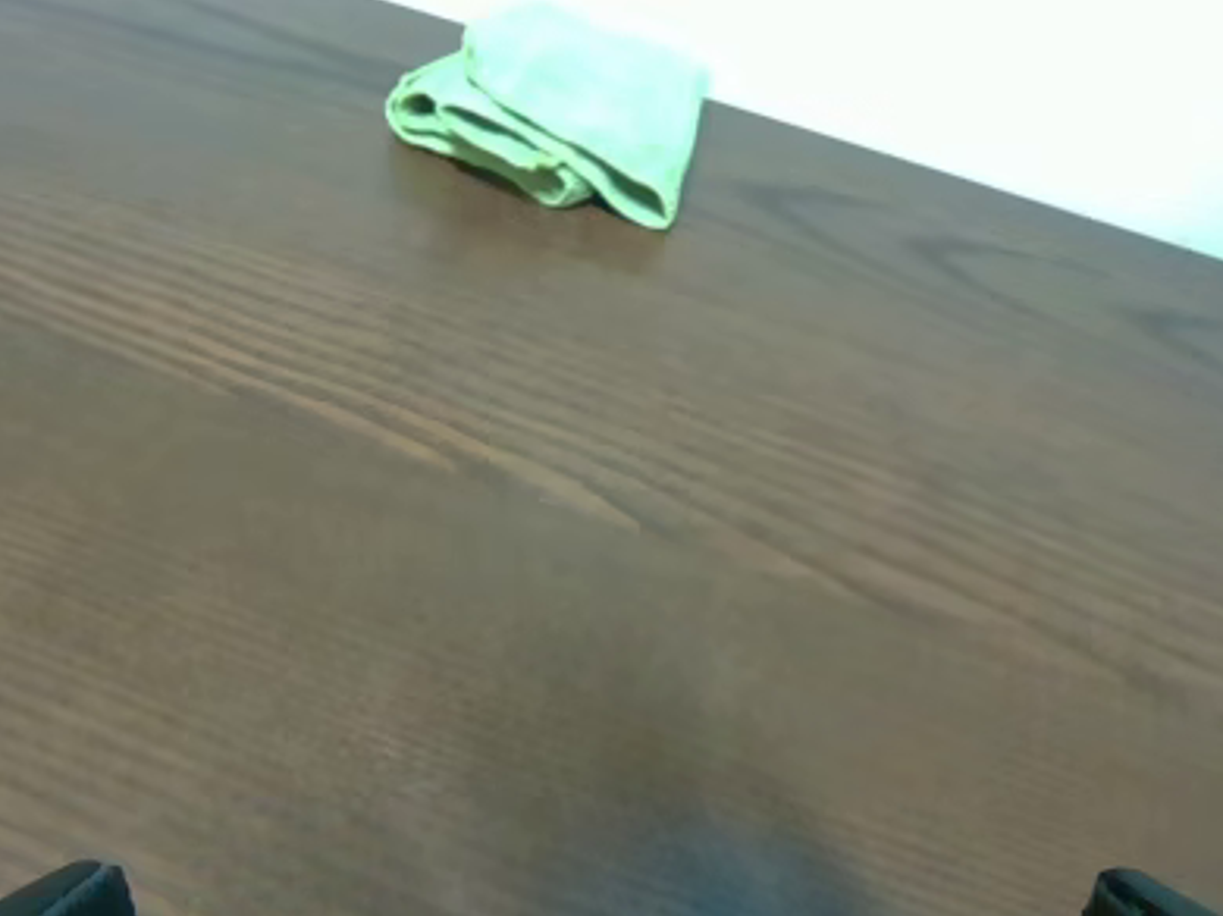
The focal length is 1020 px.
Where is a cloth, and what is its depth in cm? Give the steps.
Position in the image: (559, 105)
Opposite edges: (437, 61), (689, 158)
Span in the image = √((689 - 437)² + (158 - 61)²) = 270 px
Real span ≈ 11.8 cm
Distance = focal length · real span / span in the image = 1020 · 11.8 / 270 = 44.6 cm
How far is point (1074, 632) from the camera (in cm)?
33.0
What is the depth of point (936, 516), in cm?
35.6
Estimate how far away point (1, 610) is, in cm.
25.7
